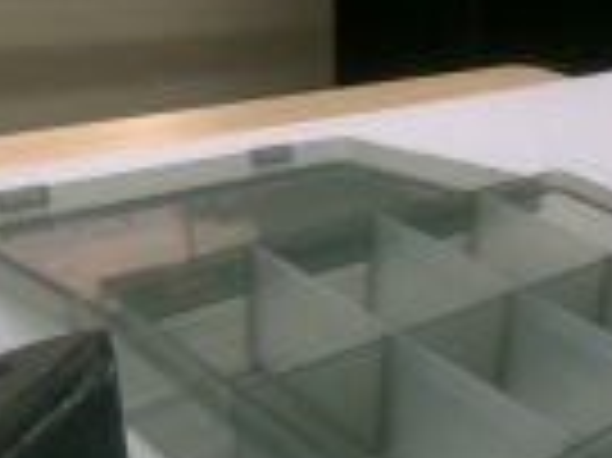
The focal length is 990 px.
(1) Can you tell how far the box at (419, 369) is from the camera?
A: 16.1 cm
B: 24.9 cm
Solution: B: 24.9 cm
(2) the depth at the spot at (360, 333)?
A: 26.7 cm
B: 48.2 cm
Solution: A: 26.7 cm
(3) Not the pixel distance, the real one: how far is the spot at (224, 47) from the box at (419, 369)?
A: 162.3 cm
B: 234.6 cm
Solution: A: 162.3 cm
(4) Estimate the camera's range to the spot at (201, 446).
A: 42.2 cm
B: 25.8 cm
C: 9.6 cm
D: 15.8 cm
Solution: B: 25.8 cm
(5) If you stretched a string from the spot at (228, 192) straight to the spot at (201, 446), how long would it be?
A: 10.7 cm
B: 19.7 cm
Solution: B: 19.7 cm
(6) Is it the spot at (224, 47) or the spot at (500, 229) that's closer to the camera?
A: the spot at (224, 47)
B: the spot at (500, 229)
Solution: B: the spot at (500, 229)
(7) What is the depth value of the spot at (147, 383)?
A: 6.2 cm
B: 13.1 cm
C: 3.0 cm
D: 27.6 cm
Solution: D: 27.6 cm
